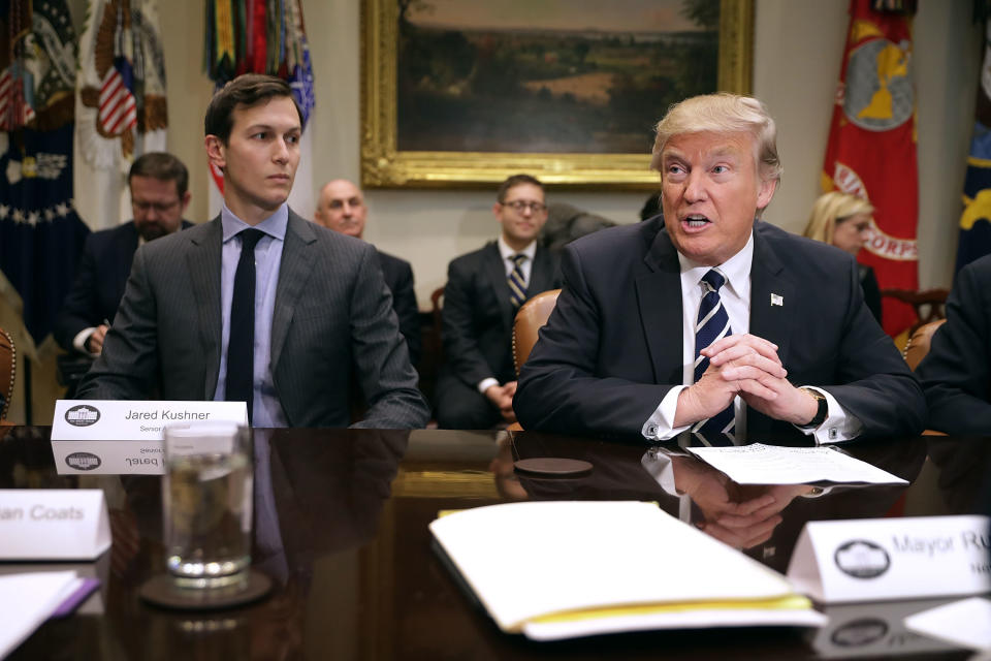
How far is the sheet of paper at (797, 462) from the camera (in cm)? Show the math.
Edge pixels: (686, 449), (908, 483)
Physical span ≈ 35.7 cm
Span in pixels = √((908 − 686)² + (483 − 449)²) = 225 px
Focal length ≈ 890 px
Depth = focal length × physical span / span in pixels = 890 × 35.7 / 225 = 141.2 cm
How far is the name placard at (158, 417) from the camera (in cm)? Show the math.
Edge pixels: (52, 420), (246, 420)
Physical span ≈ 34.1 cm
Span in pixels = 246 − 52 = 194 px
Depth = focal length × physical span / span in pixels = 890 × 34.1 / 194 = 156.4 cm
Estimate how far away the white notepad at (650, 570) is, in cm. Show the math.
Edge pixels: (431, 523), (823, 622)
Physical span ≈ 35.5 cm
Span in pixels = √((823 − 431)² + (622 − 523)²) = 404 px
Depth = focal length × physical span / span in pixels = 890 × 35.5 / 404 = 78.2 cm
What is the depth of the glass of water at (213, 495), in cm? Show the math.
Edge pixels: (208, 422), (208, 588)
Physical span ≈ 15.1 cm
Span in pixels = 588 − 422 = 166 px
Depth = focal length × physical span / span in pixels = 890 × 15.1 / 166 = 81.0 cm
